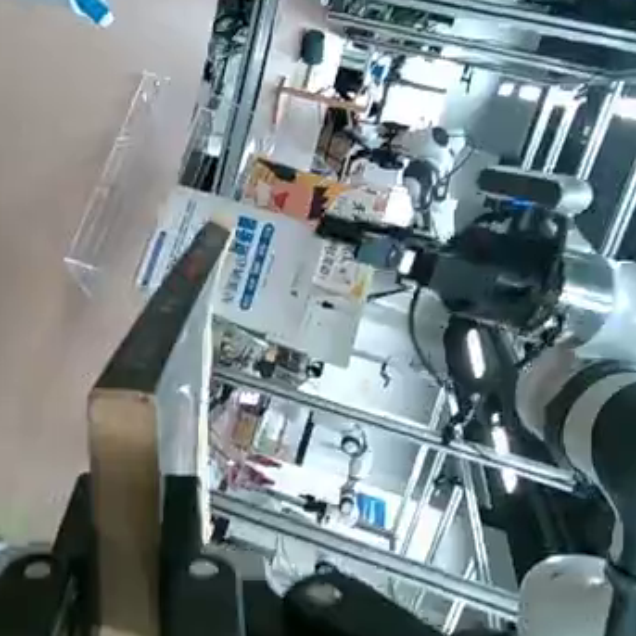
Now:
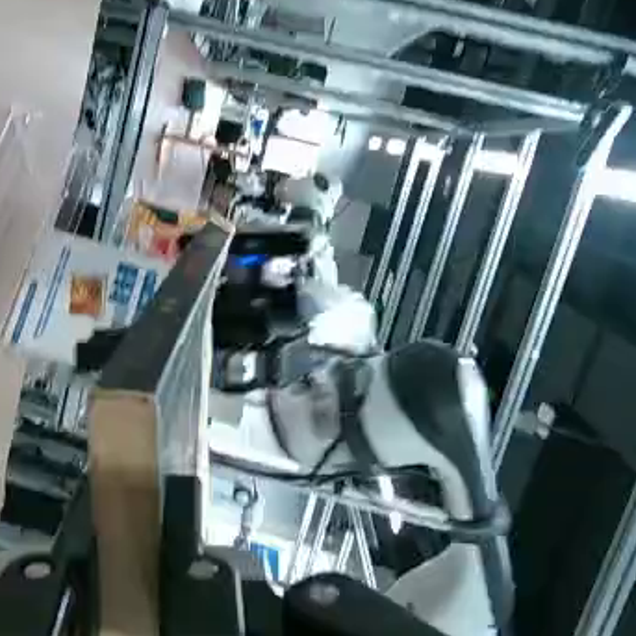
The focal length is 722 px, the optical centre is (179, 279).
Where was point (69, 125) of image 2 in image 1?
[194, 90]
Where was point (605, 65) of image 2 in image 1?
out of view
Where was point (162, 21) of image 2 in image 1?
out of view
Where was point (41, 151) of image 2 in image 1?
[168, 111]
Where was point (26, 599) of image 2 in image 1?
on the gripper
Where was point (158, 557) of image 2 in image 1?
on the gripper
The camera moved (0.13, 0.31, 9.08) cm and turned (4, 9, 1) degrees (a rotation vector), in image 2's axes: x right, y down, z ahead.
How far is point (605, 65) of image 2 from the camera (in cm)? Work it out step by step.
Match in image 1: out of view, so can't triangulate
Depth ≈ 110.3 cm
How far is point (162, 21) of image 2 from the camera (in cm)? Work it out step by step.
Match in image 1: out of view, so can't triangulate
Depth ≈ 186.3 cm
